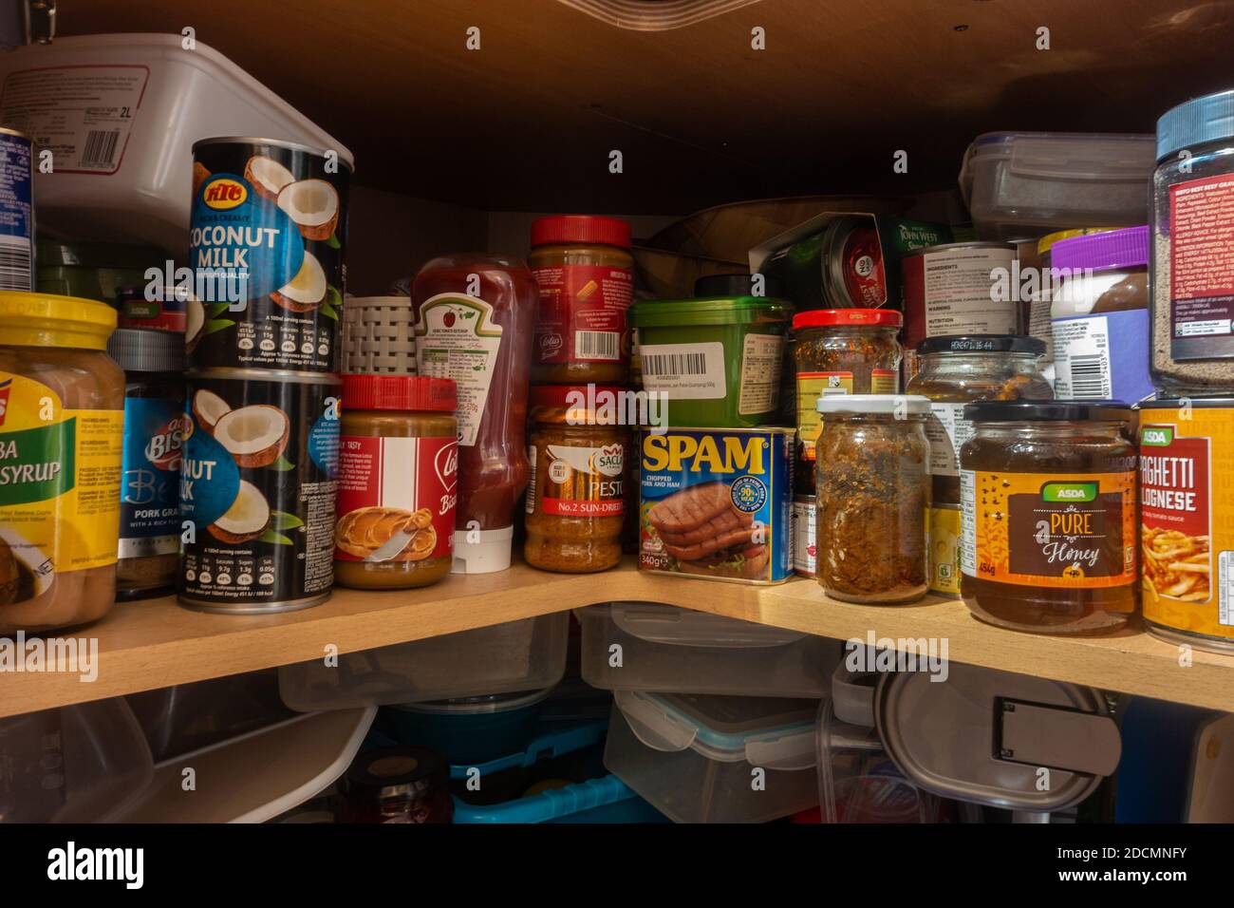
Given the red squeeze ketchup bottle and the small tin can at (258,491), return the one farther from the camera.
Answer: red squeeze ketchup bottle
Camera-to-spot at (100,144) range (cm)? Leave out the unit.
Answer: 53
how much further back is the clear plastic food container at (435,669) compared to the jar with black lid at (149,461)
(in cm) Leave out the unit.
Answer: 19
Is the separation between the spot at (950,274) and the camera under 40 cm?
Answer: No
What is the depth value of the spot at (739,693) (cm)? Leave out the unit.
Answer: 72
